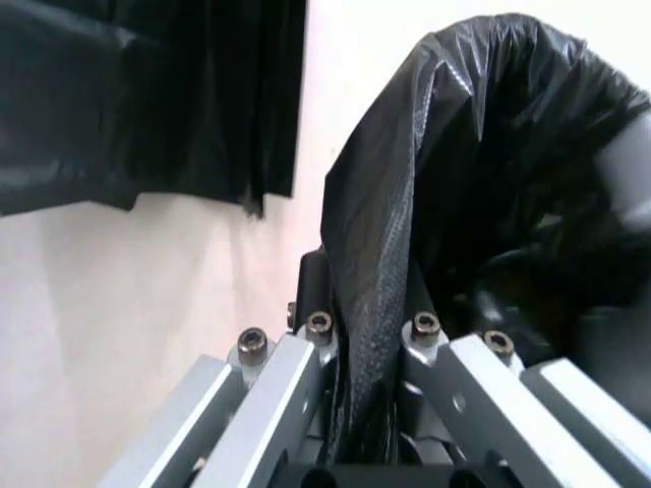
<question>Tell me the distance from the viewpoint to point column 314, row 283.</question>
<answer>Roughly 11.7 cm.</answer>
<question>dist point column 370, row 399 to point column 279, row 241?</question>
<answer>Estimated: 38.5 cm.</answer>
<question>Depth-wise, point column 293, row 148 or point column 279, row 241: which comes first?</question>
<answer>The nearer one is point column 293, row 148.</answer>
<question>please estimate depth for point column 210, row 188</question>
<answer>It's roughly 39.1 cm from the lens.</answer>
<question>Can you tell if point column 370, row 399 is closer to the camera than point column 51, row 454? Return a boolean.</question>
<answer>True</answer>
